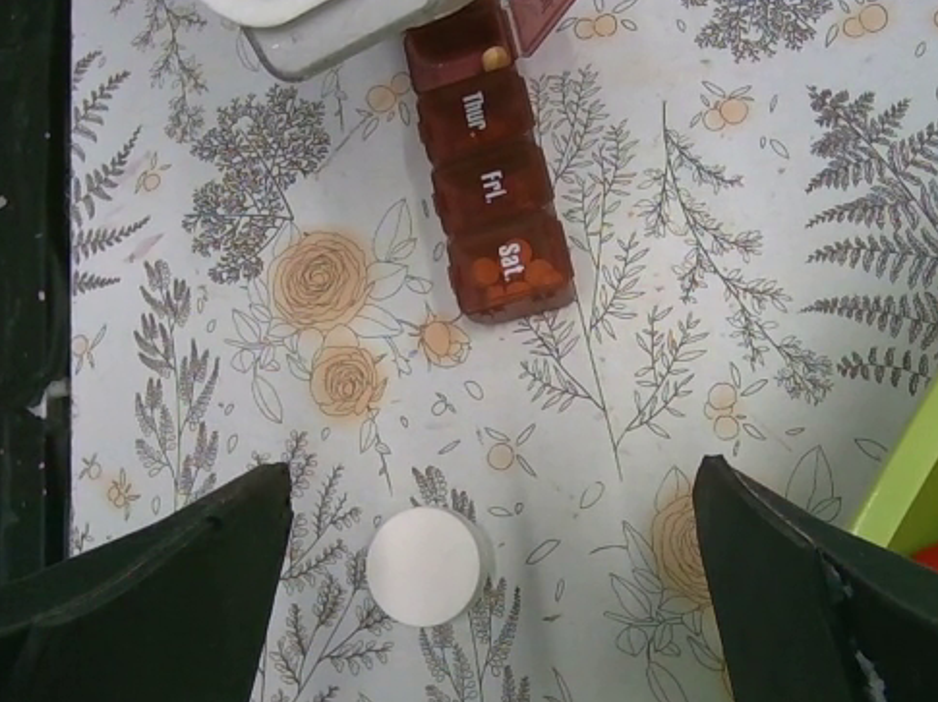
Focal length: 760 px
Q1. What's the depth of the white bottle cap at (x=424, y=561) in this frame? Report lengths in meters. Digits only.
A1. 0.247

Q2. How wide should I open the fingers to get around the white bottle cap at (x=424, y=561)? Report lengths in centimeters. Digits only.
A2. 3.9

